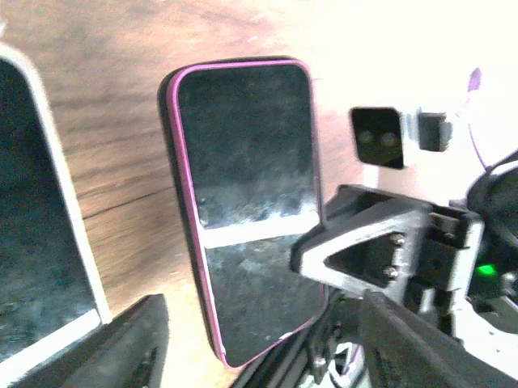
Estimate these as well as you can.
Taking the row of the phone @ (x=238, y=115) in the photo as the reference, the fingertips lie below it.
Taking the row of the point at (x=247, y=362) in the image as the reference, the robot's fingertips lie above it.
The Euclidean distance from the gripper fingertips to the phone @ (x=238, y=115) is 7.8 centimeters.
